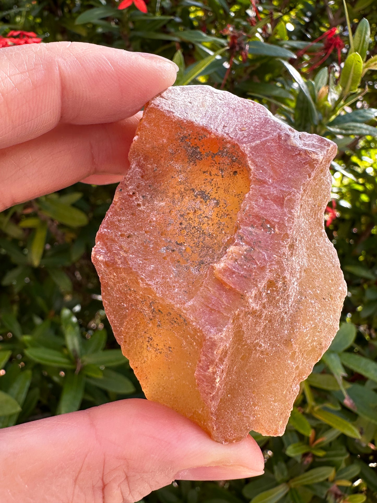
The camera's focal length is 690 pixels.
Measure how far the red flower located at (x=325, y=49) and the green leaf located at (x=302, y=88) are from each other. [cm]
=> 6.6 centimeters
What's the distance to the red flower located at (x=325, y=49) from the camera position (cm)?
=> 40.1 centimeters
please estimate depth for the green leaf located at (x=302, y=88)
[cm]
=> 34.9 centimeters
